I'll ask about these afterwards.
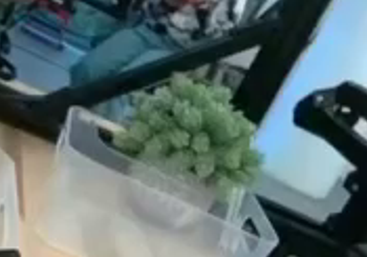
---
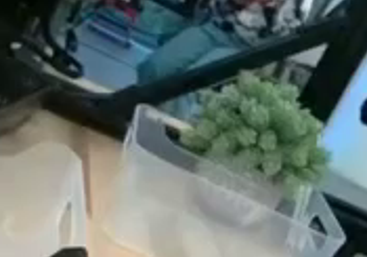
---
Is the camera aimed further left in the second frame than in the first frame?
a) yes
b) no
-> a
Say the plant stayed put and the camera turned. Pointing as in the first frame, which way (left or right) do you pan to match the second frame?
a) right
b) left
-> b
